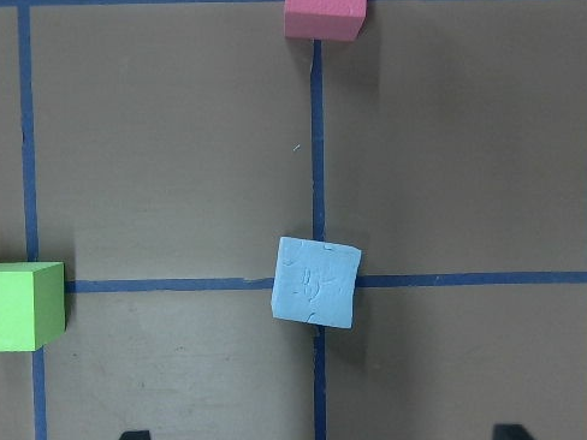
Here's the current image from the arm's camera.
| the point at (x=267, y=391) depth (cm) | 47.5 |
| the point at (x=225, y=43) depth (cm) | 46.7 |
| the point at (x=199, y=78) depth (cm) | 46.7 |
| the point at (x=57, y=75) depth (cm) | 46.1 |
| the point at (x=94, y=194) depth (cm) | 46.5 |
